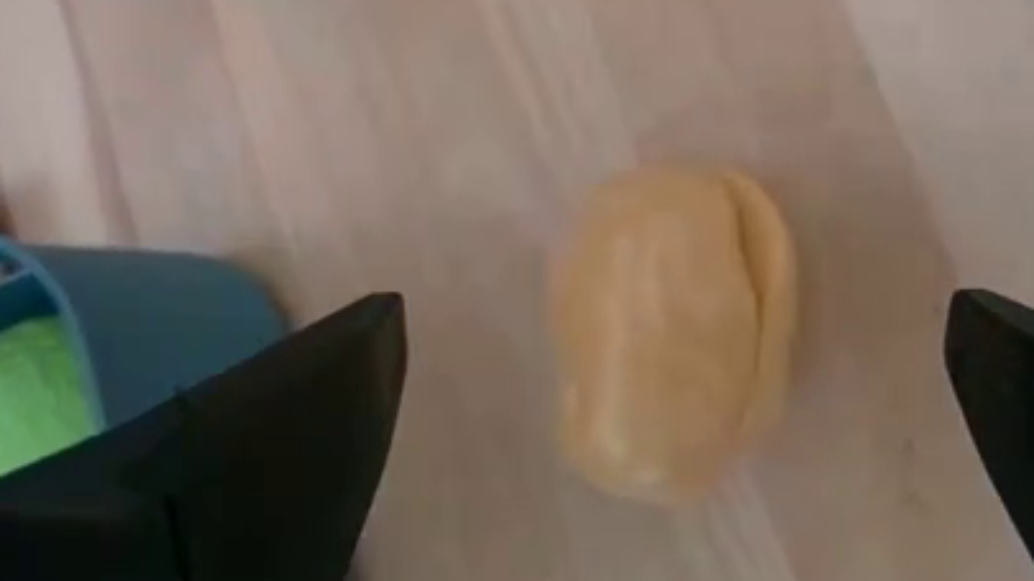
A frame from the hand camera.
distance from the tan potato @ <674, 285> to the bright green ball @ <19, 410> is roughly 144 millimetres
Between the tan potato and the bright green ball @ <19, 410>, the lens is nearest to the tan potato.
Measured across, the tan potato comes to 39 millimetres.
